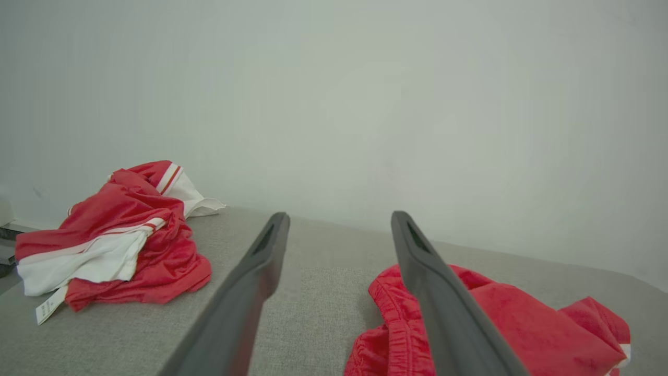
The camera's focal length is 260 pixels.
Of the pair the spot at (210, 74) and the spot at (106, 335), the one farther out is the spot at (210, 74).
The picture puts the spot at (516, 267) at a depth of 410 mm.
The distance between the lens and the spot at (531, 51) is 502 mm.
Comparing how far the spot at (502, 277) and the spot at (491, 58) are from the camera, the farther is the spot at (491, 58).
